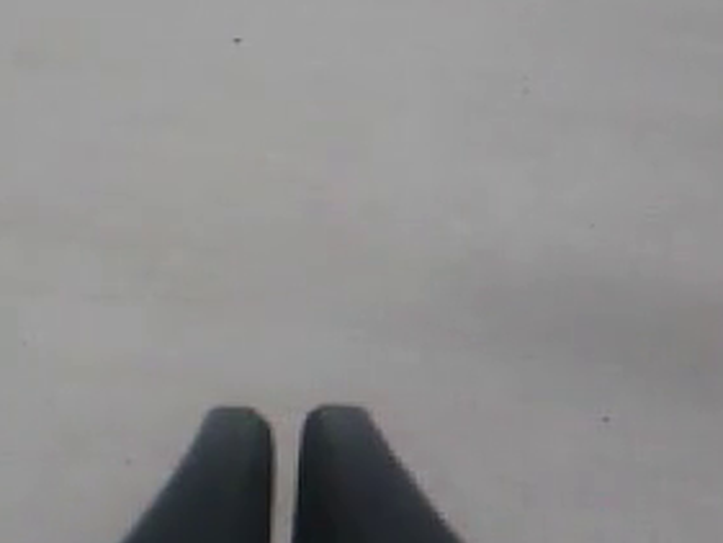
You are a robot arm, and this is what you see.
What distance is the spot at (634, 63) from the camera at?
Answer: about 571 millimeters
the depth at the spot at (430, 304)?
Answer: about 411 millimeters
I wonder if the spot at (441, 117) is further away from the camera than the spot at (320, 225).
Answer: yes
In this picture, how far from the camera is the spot at (114, 533)?
Answer: about 320 millimeters
I need to know which of the spot at (201, 485) and the spot at (37, 52) is farther from the camera.
Answer: the spot at (37, 52)
Determine the distance from the spot at (114, 533) to the spot at (201, 485).
Answer: about 231 millimeters
